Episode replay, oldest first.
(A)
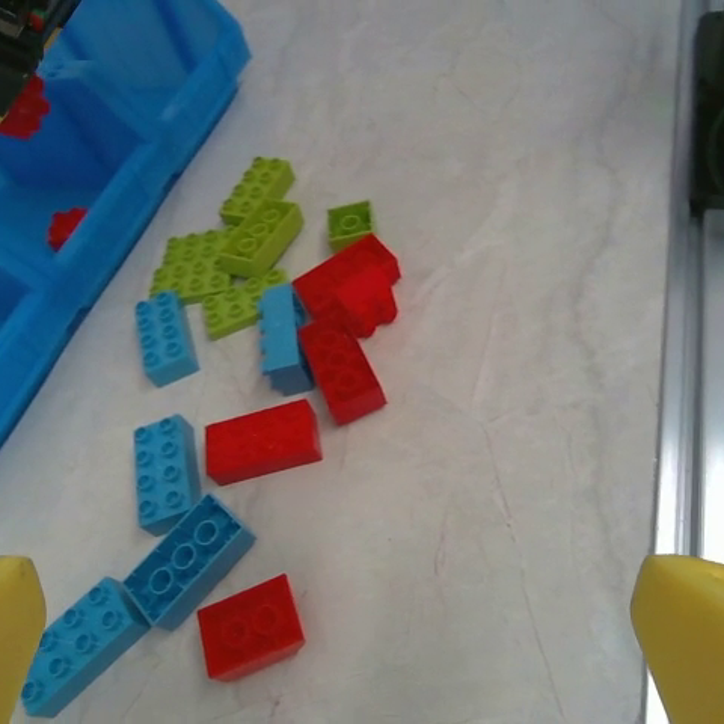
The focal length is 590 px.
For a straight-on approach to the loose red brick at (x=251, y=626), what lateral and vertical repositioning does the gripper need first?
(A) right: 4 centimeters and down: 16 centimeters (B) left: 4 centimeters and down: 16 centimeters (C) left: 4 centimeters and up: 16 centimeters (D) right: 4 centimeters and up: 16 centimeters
B
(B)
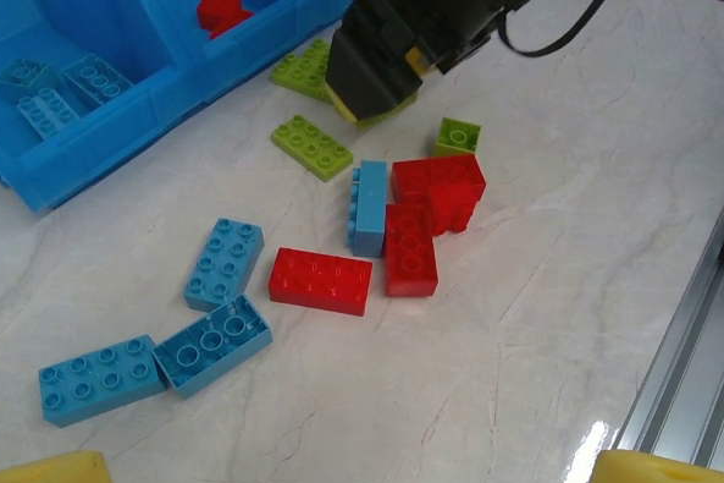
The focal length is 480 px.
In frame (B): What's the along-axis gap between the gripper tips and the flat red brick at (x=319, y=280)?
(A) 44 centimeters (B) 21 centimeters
B
